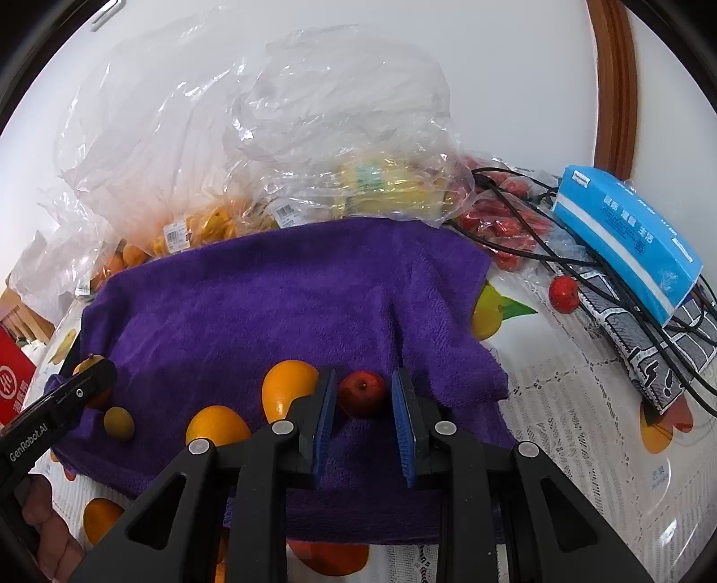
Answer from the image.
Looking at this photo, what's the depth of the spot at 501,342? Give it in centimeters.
about 15.6 centimeters
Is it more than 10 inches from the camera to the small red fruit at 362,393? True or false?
false
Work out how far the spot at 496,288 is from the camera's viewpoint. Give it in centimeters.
about 18.6 centimeters
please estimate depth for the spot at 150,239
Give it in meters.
about 0.281 meters
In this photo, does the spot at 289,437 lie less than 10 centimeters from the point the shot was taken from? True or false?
true
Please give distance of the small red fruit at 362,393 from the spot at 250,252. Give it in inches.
about 6.4 inches
